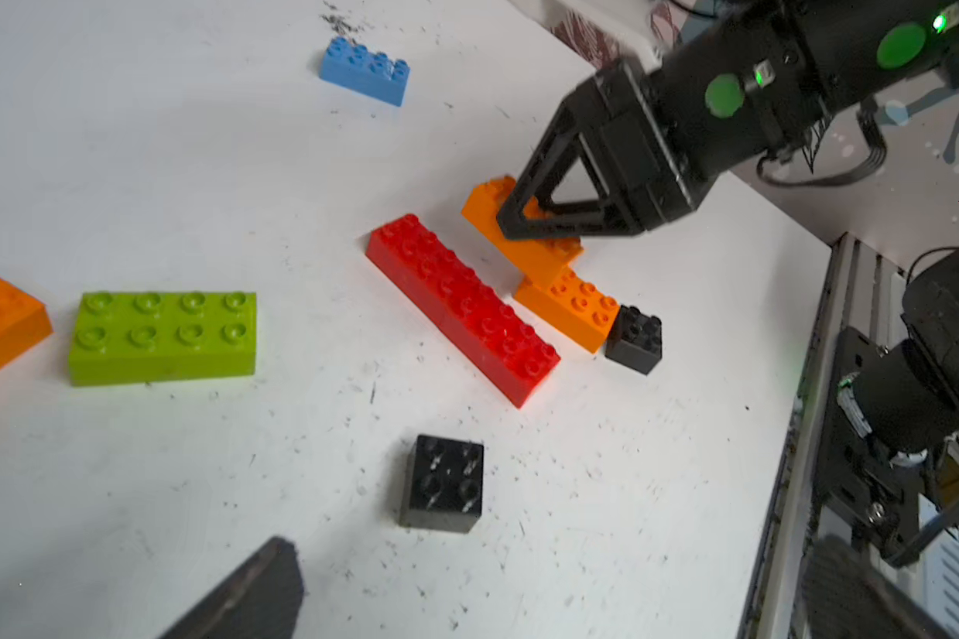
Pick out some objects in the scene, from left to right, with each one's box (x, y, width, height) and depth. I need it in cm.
- green toy brick: [69, 292, 188, 94]; 20.9 cm
- blue toy brick: [320, 36, 90, 70]; 40.5 cm
- red toy brick: [367, 214, 193, 194]; 28.4 cm
- black toy brick: [399, 435, 86, 98]; 22.3 cm
- black toy brick: [605, 306, 57, 68]; 33.4 cm

